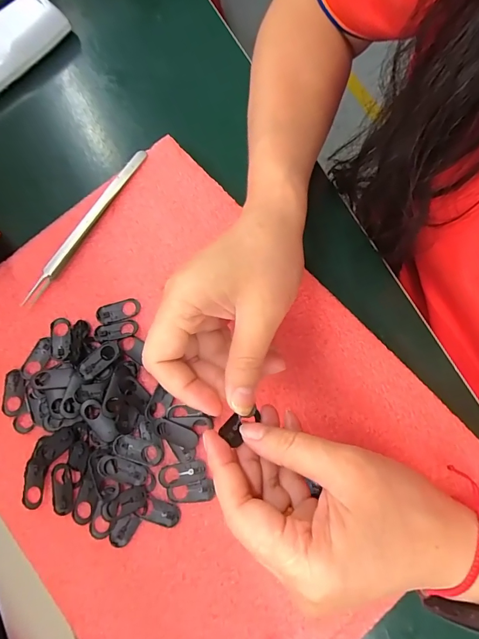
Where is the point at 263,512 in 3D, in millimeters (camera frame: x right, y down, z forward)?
(11, 87, 174)

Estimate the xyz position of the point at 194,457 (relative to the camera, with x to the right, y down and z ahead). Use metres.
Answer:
(-0.030, 0.091, 0.254)

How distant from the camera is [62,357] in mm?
271

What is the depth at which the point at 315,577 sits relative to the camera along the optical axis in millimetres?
155

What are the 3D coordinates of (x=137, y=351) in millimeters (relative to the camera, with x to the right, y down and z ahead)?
(-72, 22, 274)

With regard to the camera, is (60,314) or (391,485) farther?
(60,314)

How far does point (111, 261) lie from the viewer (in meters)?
0.293

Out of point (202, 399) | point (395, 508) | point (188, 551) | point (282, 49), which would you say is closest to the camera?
point (395, 508)

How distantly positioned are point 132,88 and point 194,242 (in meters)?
0.169

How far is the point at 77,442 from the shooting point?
0.830ft

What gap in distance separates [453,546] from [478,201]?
162 millimetres

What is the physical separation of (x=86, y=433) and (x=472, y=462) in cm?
25.1

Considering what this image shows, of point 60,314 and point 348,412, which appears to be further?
point 60,314

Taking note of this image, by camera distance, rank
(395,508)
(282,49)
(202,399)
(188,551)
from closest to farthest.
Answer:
(395,508), (202,399), (188,551), (282,49)

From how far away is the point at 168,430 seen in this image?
253 mm

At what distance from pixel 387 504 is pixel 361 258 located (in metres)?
0.181

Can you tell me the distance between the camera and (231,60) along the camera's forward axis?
0.354 metres

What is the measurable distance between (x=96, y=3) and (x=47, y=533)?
18.93 inches

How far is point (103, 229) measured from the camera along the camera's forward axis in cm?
30.0

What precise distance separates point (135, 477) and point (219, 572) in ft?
0.259

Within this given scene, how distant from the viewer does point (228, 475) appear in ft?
0.619

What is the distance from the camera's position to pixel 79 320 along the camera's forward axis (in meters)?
0.281

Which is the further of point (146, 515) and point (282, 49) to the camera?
point (282, 49)
